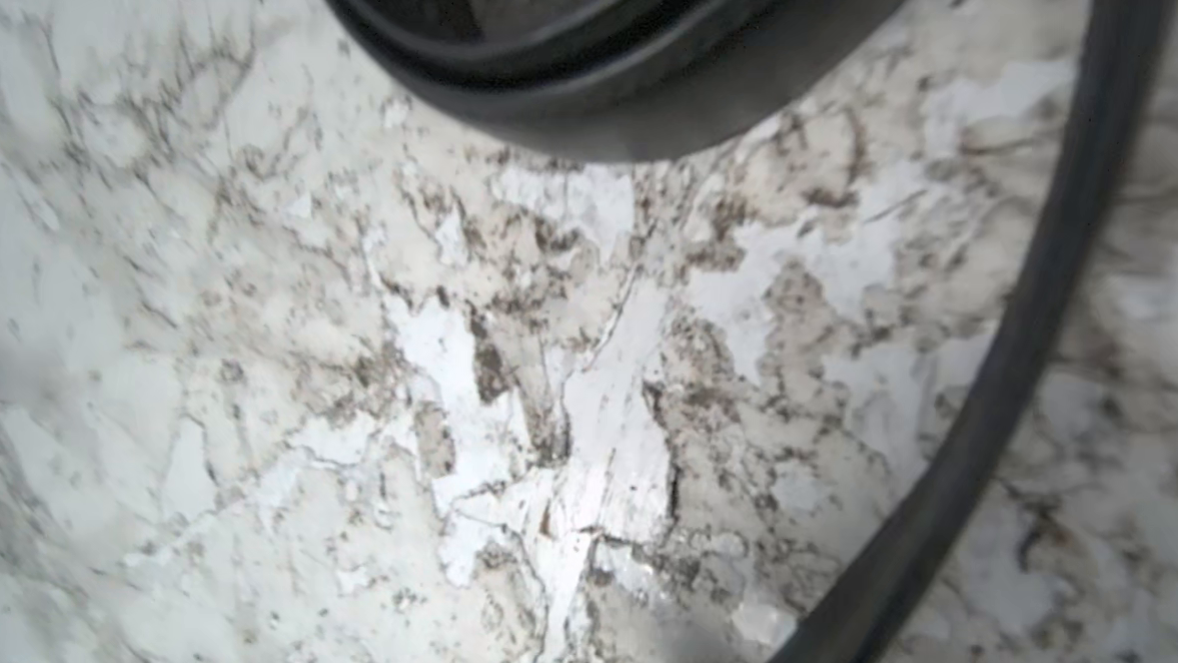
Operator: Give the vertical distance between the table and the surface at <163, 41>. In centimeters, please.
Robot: 0.0
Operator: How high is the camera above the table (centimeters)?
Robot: 10.7
